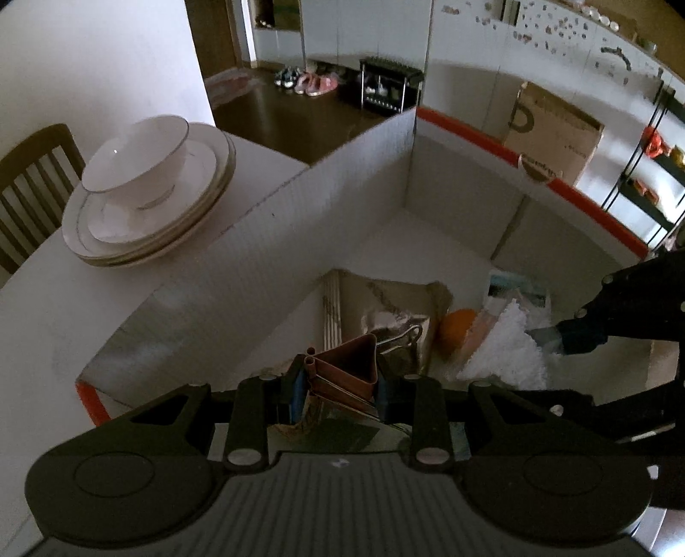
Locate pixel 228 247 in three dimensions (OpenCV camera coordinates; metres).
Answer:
(-0.056, -0.019, 0.154)

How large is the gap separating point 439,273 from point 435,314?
0.07 metres

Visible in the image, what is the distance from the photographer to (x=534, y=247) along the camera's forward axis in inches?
8.73

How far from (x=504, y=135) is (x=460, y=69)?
1.449ft

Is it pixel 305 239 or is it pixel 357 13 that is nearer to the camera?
pixel 305 239

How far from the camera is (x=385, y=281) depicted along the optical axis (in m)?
0.23

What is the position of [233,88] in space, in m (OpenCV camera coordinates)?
(-0.871, -1.600, 2.149)

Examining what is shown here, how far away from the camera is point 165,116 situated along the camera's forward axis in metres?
0.26

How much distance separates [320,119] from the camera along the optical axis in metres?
1.82

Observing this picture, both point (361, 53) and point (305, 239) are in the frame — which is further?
point (361, 53)

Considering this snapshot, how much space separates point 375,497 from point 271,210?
14.8 cm

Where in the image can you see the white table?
(51, 317)

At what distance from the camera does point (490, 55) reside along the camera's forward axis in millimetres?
1193

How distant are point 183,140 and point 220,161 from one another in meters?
0.05

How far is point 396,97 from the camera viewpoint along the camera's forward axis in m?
1.72

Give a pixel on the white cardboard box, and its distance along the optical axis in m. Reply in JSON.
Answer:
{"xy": [274, 256], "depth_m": 0.191}

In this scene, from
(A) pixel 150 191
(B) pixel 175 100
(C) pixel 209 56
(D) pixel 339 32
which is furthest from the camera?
(C) pixel 209 56

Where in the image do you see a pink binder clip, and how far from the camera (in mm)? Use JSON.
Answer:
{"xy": [348, 364], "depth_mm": 146}

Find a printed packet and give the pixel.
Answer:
[518, 291]

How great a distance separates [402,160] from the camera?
0.24 metres

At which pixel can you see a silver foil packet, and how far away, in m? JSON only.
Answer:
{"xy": [393, 308], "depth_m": 0.199}

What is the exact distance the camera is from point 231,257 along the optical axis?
16.0 cm

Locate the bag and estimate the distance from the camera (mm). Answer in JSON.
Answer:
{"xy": [509, 347], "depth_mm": 148}
